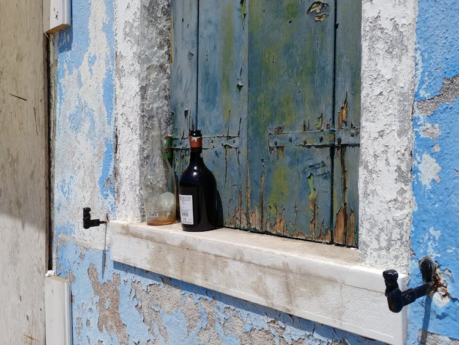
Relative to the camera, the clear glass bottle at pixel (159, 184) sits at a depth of 222 cm.
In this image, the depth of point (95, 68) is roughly 240 cm.
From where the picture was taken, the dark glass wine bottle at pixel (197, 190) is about 204 cm away.
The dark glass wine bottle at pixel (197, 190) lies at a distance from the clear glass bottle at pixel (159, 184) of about 21 cm.
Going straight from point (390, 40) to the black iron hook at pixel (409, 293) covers 54 cm.
